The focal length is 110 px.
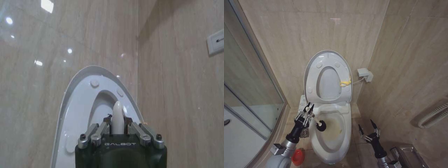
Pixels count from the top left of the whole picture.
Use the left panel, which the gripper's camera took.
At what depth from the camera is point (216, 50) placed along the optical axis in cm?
59.0

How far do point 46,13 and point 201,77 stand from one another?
0.959 metres

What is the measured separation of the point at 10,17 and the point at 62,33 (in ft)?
0.833

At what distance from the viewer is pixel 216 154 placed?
1.698ft

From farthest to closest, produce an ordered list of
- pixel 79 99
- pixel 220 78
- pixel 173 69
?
pixel 173 69 → pixel 220 78 → pixel 79 99

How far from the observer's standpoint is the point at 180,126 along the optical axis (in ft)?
2.190

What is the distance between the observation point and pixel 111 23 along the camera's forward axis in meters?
1.017

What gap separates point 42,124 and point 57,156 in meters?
0.370

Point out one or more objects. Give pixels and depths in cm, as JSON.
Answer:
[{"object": "lid", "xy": [75, 115], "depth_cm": 37.3}]

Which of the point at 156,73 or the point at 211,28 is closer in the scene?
the point at 211,28

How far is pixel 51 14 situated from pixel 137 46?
2.528ft

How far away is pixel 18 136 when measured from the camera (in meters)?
0.531

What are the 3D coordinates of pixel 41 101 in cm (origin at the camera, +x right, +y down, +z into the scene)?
(-37.8, 6.1, 61.6)

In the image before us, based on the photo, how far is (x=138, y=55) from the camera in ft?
3.628

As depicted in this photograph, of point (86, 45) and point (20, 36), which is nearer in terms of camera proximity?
point (20, 36)

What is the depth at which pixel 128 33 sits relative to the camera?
3.666 feet

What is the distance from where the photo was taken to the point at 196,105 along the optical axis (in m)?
0.618

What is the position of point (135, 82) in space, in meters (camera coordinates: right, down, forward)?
(0.219, -0.024, 1.039)
